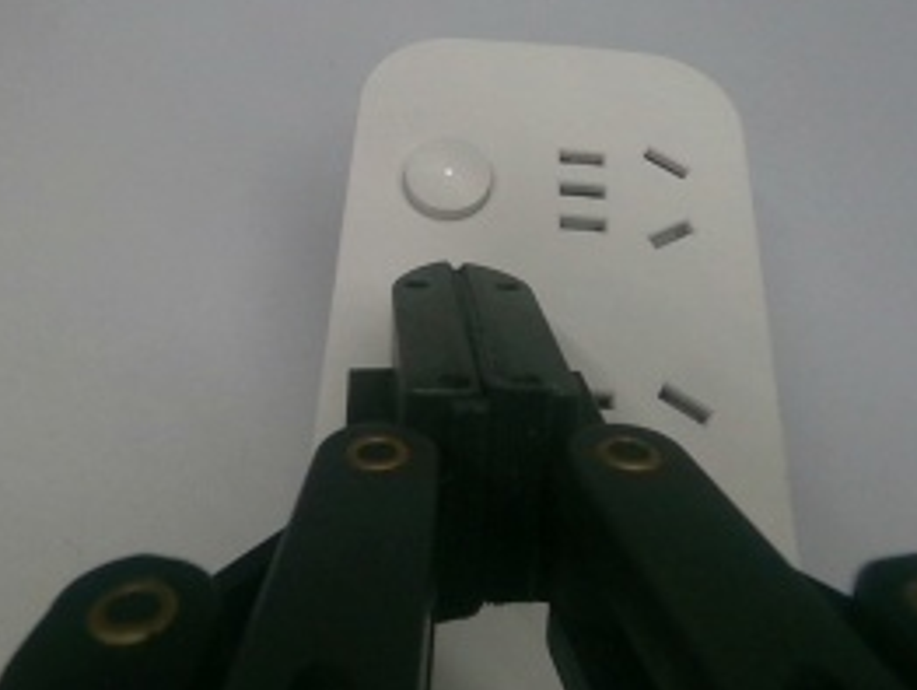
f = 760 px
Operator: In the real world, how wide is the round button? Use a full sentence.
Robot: To fit around the round button, the fingers should spread 1.5cm.
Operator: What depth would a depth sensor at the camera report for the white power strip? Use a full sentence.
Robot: The range from the camera to the white power strip is 13.8cm.
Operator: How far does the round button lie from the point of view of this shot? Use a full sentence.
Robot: Along the camera's viewing axis, the round button is 13.6cm out.
